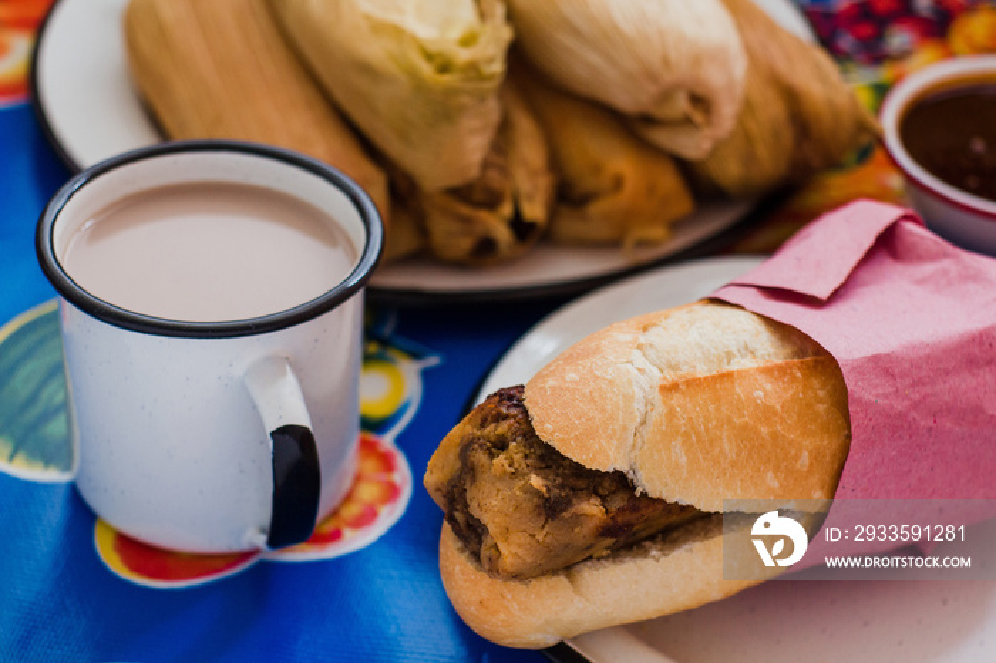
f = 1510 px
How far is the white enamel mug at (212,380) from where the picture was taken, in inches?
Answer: 14
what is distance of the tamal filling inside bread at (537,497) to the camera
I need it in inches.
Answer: 14
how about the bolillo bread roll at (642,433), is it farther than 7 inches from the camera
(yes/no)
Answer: Yes
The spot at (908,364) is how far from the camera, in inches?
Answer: 15
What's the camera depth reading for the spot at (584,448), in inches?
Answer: 14
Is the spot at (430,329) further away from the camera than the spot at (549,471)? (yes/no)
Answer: Yes
